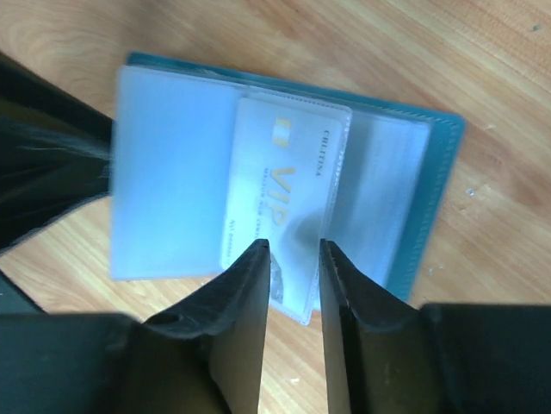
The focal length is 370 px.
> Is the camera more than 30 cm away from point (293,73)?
no
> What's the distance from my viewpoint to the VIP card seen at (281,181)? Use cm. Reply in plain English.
The VIP card seen at (281,181) is at a depth of 15.5 cm.
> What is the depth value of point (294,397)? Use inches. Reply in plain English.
Looking through the camera, point (294,397) is about 8.5 in away.
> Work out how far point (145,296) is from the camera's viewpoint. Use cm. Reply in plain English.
The distance from the camera to point (145,296) is 23.9 cm.
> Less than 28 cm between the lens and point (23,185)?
yes
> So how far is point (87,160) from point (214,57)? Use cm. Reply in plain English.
From point (87,160) to point (214,57) it is 7.7 cm.
